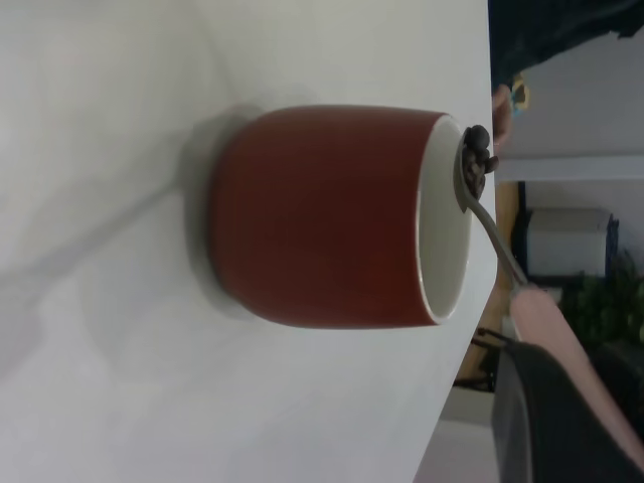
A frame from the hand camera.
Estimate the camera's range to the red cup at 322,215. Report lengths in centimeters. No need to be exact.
21 cm
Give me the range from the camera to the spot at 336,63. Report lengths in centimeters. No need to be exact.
35 cm
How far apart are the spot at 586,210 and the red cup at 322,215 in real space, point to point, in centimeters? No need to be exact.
301 cm
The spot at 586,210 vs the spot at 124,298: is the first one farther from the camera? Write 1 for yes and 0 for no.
1
